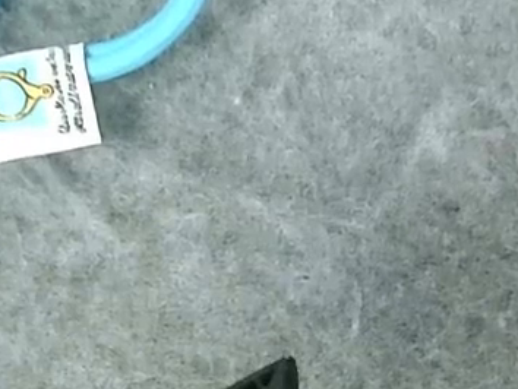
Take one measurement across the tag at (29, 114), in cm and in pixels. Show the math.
True span ≈ 2.5 cm
Endpoints: (18, 53), (37, 155)
Span in pixels = √((37 - 18)² + (155 - 53)²) = 104 px
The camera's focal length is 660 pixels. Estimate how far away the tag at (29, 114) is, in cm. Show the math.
Depth = focal length · true span / span in pixels = 660 · 2.5 / 104 = 15.9 cm
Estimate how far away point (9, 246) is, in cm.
16.9
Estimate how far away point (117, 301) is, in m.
0.175
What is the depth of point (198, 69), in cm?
17.4
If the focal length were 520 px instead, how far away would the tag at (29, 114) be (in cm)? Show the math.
Depth = focal length · true span / span in pixels = 520 · 2.5 / 104 = 12.5 cm
